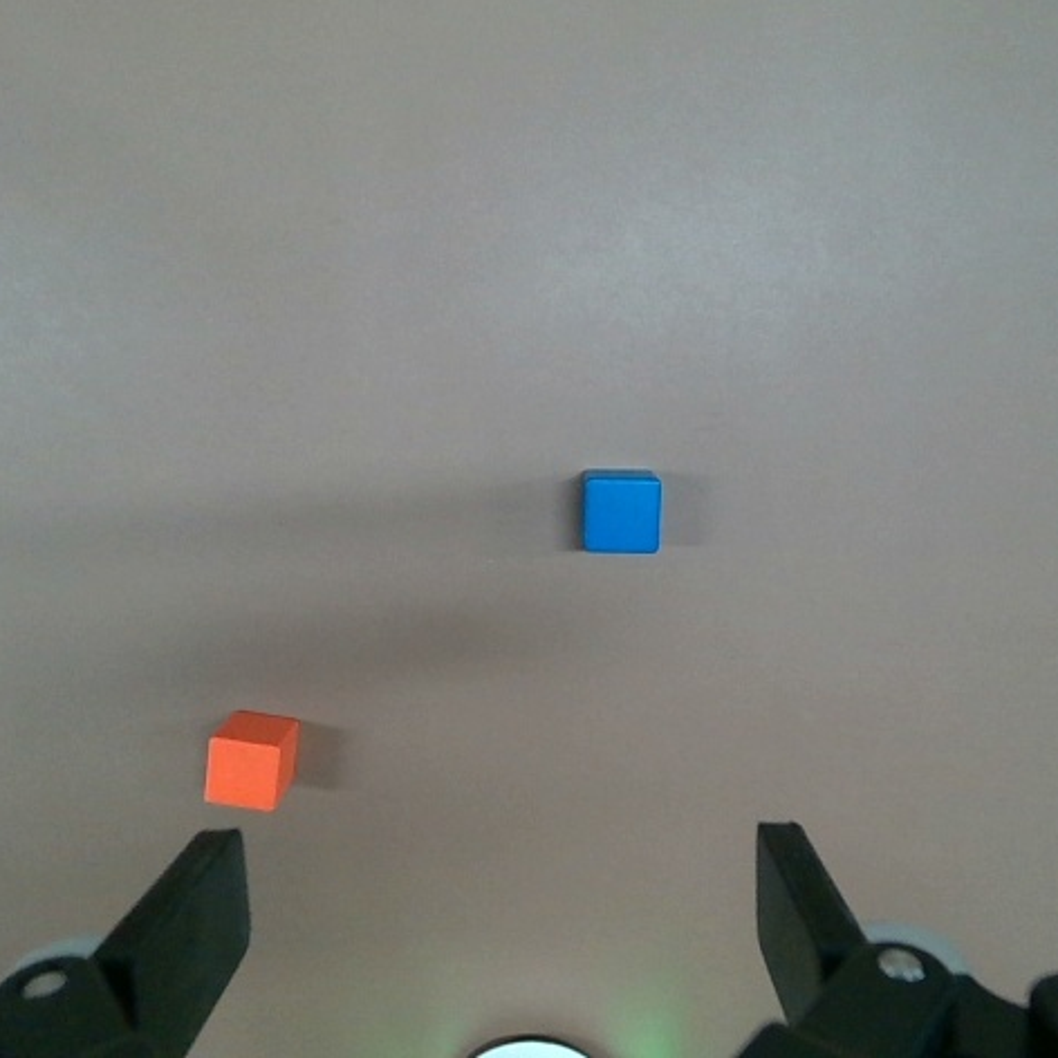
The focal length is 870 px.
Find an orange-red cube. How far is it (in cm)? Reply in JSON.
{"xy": [252, 749], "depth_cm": 60.0}
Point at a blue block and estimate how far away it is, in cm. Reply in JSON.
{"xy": [622, 503], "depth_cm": 56.6}
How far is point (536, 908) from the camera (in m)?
0.674
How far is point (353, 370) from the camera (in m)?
0.598
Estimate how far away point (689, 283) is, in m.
0.587
